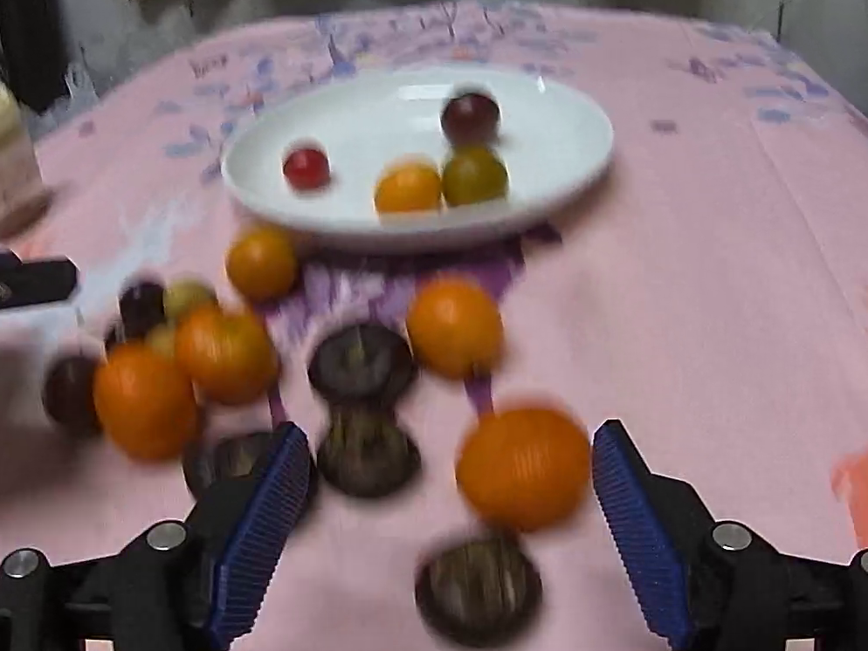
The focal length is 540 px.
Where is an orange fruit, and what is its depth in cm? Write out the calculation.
Position in the image: (408, 190)
Opposite edges: (373, 189), (441, 184)
Size in the image = √((441 - 373)² + (189 - 184)²) = 68 px
Real size ≈ 3.6 cm
Depth = focal length × real size / size in the image = 540 × 3.6 / 68 = 28.6 cm
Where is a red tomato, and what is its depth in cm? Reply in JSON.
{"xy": [307, 167], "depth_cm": 31.7}
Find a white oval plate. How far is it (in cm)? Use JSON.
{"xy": [537, 119], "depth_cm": 38.4}
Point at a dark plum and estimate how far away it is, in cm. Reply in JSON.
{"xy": [469, 116], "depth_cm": 34.3}
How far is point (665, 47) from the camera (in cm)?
57.3
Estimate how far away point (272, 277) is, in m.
0.251
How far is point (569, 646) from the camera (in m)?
0.129
